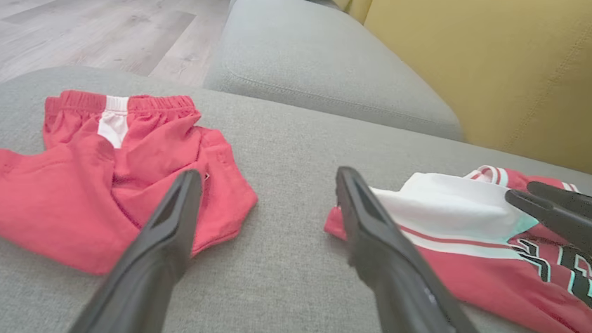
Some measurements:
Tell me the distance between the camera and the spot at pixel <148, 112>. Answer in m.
0.288
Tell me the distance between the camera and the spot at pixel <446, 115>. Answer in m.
0.754
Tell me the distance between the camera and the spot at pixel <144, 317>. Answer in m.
0.063
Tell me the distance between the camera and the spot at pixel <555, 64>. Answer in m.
0.637
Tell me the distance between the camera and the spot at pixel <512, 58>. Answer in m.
0.715
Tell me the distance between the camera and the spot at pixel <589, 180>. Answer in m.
0.577
